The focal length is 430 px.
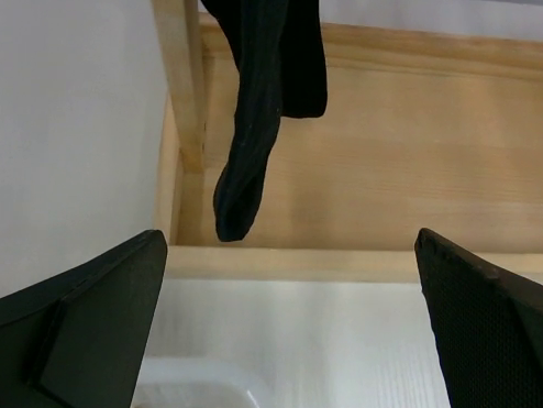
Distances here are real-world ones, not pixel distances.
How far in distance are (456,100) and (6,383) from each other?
0.460 m

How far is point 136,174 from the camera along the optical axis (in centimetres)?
38.5

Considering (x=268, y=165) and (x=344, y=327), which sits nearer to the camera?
(x=344, y=327)

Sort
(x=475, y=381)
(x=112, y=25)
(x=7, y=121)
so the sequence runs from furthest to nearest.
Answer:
(x=112, y=25)
(x=7, y=121)
(x=475, y=381)

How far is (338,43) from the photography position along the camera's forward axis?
0.408 m

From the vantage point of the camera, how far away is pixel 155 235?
0.144 metres

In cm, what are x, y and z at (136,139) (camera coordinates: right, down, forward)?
(-12.4, -6.0, 39.6)

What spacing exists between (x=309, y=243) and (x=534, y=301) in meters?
0.292

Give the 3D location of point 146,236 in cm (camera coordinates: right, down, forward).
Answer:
(-4.0, 1.0, 13.9)

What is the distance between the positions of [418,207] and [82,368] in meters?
0.350

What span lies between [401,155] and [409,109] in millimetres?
55

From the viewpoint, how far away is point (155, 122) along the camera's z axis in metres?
0.404

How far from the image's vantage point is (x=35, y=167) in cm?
37.8

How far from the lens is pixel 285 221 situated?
37.9 centimetres

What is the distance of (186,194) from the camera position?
1.220ft

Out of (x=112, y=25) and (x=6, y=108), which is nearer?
(x=6, y=108)

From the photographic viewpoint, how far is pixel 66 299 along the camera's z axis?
0.089 m

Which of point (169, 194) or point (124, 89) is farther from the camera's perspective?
point (124, 89)

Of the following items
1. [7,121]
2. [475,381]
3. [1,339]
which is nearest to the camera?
[1,339]

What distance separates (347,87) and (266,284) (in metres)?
0.214

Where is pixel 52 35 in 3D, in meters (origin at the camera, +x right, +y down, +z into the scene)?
(-0.220, -0.169, 0.426)

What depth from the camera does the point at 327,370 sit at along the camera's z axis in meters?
0.345

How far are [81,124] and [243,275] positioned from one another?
208 mm
